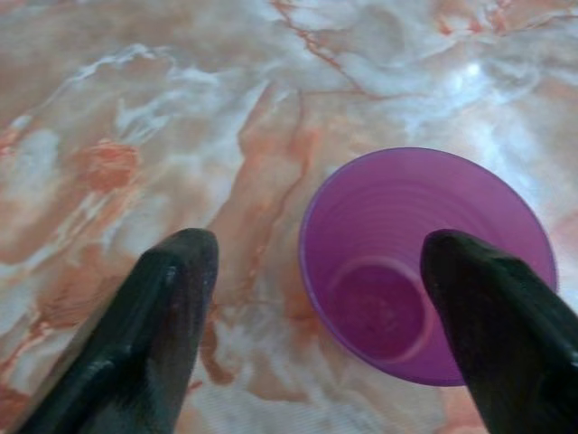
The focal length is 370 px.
How far away from the viewer does point <222, 31> sit?
29.2 cm

Point <128, 94> and point <48, 321>: which one is nearer to the camera?
Point <48, 321>

how far away is point <188, 42> from the camera in this shot
28.9 cm

